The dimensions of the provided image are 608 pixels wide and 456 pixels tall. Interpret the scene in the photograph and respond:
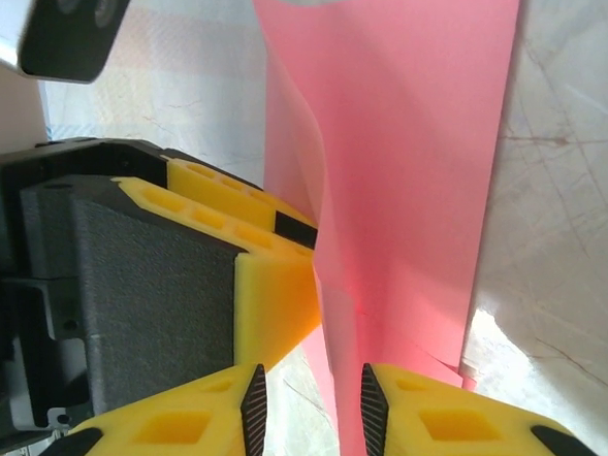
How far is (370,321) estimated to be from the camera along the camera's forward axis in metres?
0.13

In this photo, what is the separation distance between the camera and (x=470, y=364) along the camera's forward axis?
0.11 meters

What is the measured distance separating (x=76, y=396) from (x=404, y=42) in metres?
0.13

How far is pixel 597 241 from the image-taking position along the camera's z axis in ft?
0.26

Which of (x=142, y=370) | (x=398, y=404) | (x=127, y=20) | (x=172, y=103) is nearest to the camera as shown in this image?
(x=398, y=404)

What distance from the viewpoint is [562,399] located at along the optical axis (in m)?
0.09

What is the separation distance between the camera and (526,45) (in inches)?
3.29

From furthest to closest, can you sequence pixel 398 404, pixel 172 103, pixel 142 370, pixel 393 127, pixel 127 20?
pixel 127 20 → pixel 172 103 → pixel 393 127 → pixel 142 370 → pixel 398 404

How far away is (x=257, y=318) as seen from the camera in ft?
0.30

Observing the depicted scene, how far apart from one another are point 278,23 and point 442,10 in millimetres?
68

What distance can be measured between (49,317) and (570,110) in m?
0.12

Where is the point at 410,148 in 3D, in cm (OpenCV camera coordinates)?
(2.9, -2.2, 11.0)

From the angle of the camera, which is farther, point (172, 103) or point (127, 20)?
point (127, 20)

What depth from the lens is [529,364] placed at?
9.4 cm

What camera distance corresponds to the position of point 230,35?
17.0 centimetres

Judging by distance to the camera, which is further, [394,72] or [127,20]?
[127,20]

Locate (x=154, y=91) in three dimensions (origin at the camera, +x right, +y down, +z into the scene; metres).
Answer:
(-0.091, -0.083, 0.246)

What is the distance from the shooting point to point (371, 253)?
128mm

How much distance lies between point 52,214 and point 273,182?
8.9 cm

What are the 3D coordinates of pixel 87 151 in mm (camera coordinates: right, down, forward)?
(-64, -23, 120)

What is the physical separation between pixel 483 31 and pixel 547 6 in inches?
0.52

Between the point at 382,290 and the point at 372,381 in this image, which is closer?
the point at 372,381

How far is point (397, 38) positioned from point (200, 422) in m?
0.10
